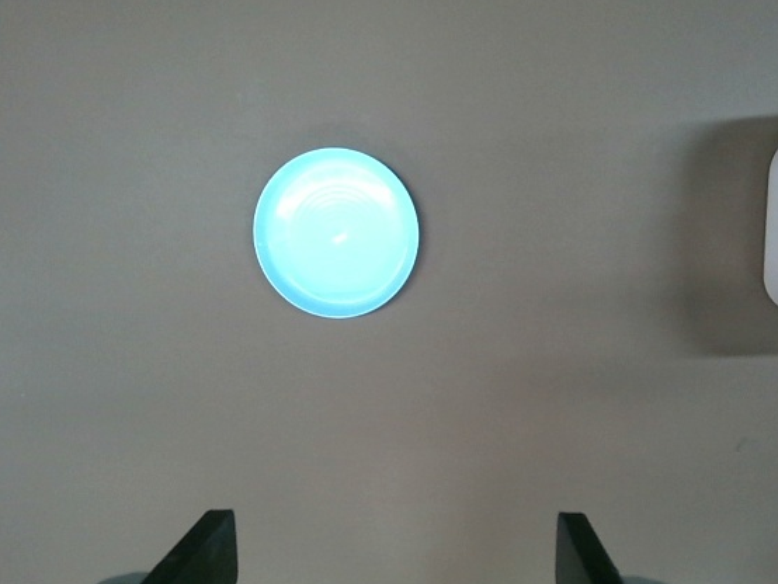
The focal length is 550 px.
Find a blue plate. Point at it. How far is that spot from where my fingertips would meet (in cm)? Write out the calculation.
Where the fingertips would meet: at (395, 543), depth ≈ 16.4 cm
Blue plate: at (336, 229), depth ≈ 60.7 cm
Ahead = object depth − fingertip depth = 60.7 − 16.4 = 44.3 cm
Right of the fingertips ≈ -9.4 cm
Down from the fingertips ≈ -18.3 cm
Straight-line distance = √(ahead² + right² + down²) = √(44.3² + (-9.4)² + (-18.3)²) = 48.8 cm
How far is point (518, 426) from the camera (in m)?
0.648
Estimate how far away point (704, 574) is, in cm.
67.2
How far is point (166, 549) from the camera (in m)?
0.709
